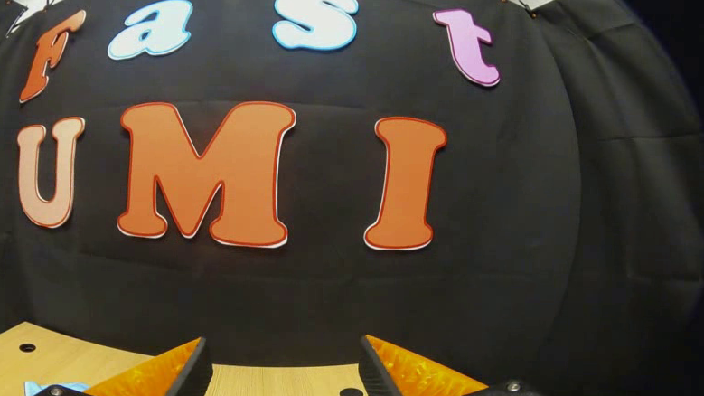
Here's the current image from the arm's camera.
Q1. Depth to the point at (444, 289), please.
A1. Depth: 62.6 cm.

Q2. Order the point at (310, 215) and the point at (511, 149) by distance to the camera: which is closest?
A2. That's the point at (310, 215).

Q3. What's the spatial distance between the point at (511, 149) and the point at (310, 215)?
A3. approx 54.1 cm

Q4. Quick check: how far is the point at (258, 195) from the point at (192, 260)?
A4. Roughly 19.5 cm.

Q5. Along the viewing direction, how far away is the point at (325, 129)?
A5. Roughly 53.4 cm from the viewpoint.

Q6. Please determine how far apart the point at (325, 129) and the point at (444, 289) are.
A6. Approximately 47.6 cm.

